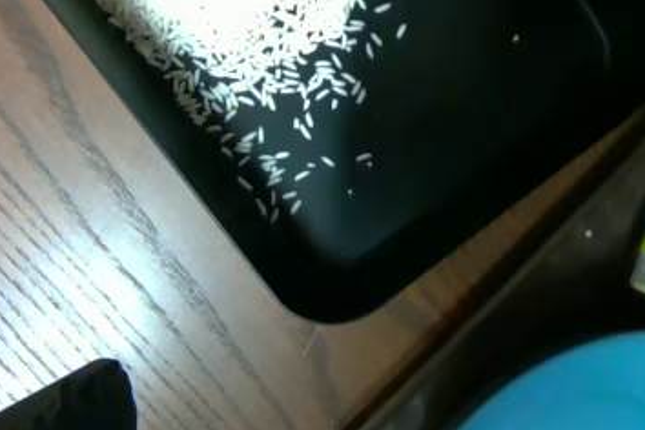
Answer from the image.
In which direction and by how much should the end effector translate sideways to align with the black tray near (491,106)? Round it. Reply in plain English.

In the left-right direction, the black tray near (491,106) is displaced from the claw by 4 centimeters right.

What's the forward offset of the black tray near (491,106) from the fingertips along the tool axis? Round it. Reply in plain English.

The fingertips would draw level with the black tray near (491,106) after a forward move of 17 centimeters.

